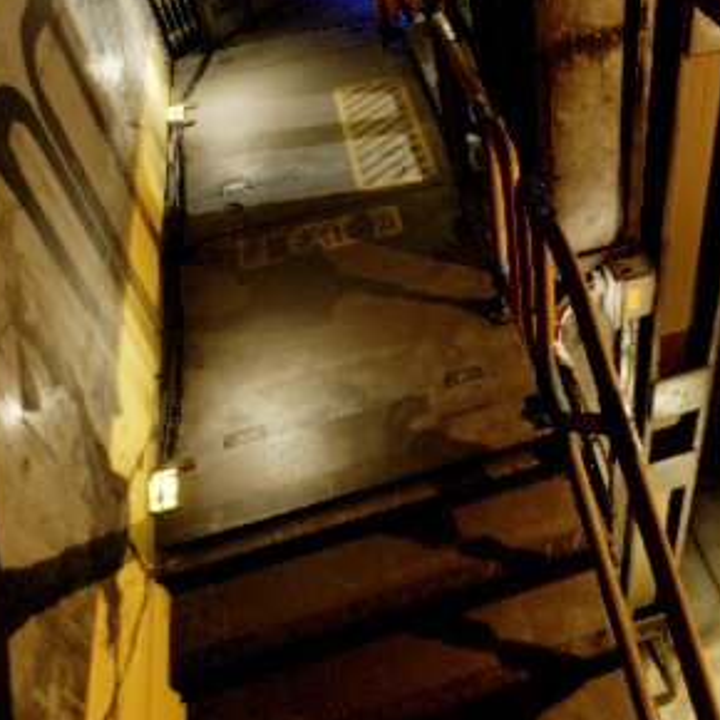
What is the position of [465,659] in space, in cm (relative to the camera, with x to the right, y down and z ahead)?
(49, 125, 381)

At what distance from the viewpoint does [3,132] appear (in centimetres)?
313

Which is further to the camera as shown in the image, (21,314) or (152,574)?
(152,574)

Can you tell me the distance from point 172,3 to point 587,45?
4220 millimetres

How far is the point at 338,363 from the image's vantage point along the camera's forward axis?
4.31 meters

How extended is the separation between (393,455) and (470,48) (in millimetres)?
3271

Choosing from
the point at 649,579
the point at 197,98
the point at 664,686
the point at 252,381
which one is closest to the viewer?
the point at 252,381

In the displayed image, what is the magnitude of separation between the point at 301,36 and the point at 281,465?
415 centimetres

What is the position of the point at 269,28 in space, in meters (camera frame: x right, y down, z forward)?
(-0.81, -2.93, 6.76)

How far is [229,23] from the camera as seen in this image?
6.62 meters

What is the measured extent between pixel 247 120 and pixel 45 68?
2329 mm

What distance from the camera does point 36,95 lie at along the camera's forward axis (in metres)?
3.51

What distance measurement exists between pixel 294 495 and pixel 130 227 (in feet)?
5.80

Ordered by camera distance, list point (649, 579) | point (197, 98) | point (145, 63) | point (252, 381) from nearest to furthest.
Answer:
point (252, 381) → point (145, 63) → point (197, 98) → point (649, 579)

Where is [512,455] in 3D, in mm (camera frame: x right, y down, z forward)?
(736, 421, 3862)

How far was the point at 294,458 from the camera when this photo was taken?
4.03m

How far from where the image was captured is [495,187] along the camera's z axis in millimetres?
3578

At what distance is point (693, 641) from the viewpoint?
8.35ft

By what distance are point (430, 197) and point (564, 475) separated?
198 centimetres

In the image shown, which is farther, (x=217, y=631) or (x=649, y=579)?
(x=649, y=579)

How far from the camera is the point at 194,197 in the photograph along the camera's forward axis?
541 centimetres

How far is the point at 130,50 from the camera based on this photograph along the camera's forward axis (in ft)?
17.4

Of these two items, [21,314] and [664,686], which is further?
[664,686]
